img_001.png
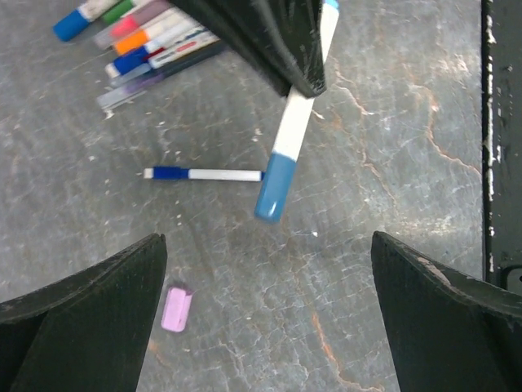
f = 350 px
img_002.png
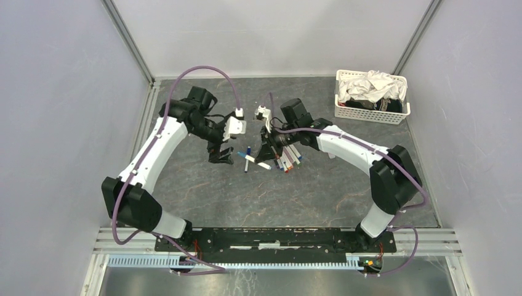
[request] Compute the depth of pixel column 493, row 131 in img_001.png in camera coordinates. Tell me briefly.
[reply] The depth is 32.0 centimetres.
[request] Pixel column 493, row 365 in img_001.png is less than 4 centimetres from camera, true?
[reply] no
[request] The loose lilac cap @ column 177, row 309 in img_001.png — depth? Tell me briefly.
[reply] It's roughly 33.5 centimetres from the lens.
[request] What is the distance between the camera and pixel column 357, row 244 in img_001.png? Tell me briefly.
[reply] Depth: 33.6 centimetres.
